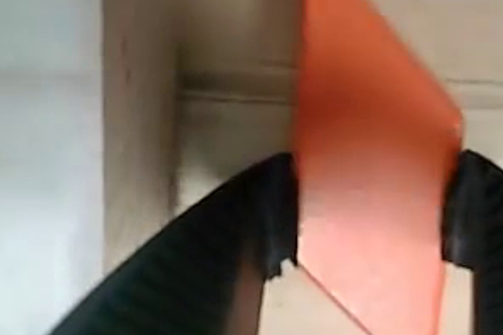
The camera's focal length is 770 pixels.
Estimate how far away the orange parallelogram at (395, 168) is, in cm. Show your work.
Physical size ≈ 2.6 cm
Edges: (295, 161), (451, 172)
Size in the image = sqrt((451 - 295)^2 + (172 - 161)^2) = 156 px
Depth = focal length * physical size / size in the image = 770 * 2.6 / 156 = 12.8 cm
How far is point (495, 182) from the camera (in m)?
0.119
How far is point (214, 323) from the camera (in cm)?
9.1
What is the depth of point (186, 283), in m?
0.097
